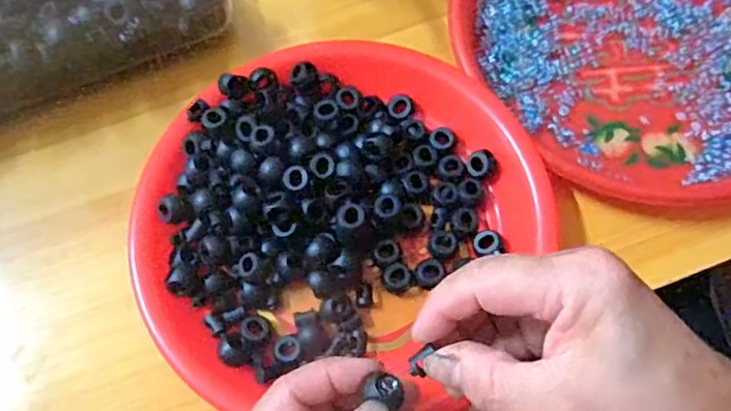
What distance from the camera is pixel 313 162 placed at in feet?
1.13

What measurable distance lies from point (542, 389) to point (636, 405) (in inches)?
1.15

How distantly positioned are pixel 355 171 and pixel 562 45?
0.17m

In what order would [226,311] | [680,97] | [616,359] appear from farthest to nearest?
[680,97] > [226,311] > [616,359]

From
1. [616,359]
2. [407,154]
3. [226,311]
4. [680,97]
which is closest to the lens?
[616,359]

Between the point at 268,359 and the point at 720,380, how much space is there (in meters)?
0.21

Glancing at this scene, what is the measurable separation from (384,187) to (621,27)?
8.10 inches

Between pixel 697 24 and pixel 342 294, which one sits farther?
pixel 697 24

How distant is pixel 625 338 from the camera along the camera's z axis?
0.652 ft

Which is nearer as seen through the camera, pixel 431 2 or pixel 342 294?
pixel 342 294

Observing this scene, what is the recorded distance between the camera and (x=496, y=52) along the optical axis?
0.41 metres

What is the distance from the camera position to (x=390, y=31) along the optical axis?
0.42 m

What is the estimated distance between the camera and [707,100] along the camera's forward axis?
15.75 inches

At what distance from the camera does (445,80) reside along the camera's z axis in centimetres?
37.6

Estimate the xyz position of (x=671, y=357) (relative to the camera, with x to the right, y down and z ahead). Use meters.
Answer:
(0.100, 0.050, 0.200)

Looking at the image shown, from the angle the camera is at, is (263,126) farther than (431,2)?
No

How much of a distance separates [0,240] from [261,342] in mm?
207

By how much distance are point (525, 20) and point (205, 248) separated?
0.851 ft

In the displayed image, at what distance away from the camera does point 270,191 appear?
1.102 ft

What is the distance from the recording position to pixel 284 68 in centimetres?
37.3

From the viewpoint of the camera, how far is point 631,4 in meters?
0.43

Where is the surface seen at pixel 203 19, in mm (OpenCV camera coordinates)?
(-102, -116, 386)

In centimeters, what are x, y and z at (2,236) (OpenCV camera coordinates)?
(-24.2, 2.1, 39.8)
